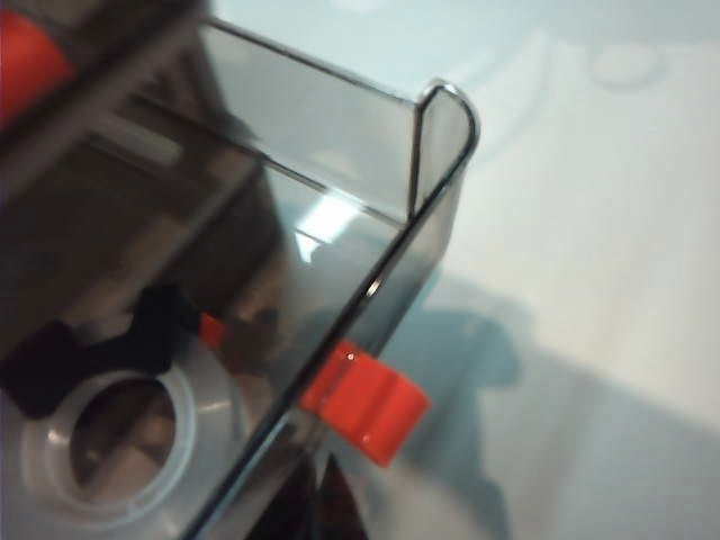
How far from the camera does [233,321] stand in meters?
0.198

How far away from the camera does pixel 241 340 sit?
19.4 cm

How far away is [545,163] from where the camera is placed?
0.237 m

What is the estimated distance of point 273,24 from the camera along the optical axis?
299 millimetres

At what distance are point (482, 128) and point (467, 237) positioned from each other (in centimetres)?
6.7

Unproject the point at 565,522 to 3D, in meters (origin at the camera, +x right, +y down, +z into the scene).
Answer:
(0.060, 0.077, 0.158)

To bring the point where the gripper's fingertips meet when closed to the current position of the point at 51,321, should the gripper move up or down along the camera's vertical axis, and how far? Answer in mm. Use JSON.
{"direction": "up", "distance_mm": 25}

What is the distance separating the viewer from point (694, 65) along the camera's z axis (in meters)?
0.271

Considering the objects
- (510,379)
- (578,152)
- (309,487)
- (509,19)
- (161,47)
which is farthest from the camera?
(509,19)

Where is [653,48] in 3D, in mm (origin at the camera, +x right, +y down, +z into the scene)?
(154, -121, 279)

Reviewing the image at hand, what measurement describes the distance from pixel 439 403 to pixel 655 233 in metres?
0.119

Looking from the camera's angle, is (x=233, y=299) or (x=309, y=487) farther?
(x=233, y=299)

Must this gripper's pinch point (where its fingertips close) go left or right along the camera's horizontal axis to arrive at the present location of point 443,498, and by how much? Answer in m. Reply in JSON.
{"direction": "right", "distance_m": 0.033}

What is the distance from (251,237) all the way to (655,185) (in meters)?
0.177

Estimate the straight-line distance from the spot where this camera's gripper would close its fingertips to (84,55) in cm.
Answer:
9.6

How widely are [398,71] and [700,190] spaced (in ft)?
0.512

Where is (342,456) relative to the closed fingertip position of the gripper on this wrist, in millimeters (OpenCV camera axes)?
(0, 24, 76)

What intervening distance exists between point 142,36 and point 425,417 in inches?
5.48

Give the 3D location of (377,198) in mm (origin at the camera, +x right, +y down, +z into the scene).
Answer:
(4, -33, 229)

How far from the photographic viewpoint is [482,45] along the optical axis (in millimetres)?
285

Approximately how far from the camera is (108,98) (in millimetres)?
112

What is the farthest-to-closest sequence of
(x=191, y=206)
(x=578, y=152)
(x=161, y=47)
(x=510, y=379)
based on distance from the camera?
1. (x=578, y=152)
2. (x=510, y=379)
3. (x=191, y=206)
4. (x=161, y=47)

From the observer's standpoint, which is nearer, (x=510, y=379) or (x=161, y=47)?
(x=161, y=47)

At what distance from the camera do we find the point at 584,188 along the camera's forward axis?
0.228m

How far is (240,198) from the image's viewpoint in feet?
0.559

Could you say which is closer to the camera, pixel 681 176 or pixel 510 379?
pixel 510 379

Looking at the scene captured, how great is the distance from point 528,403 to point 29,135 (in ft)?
0.531
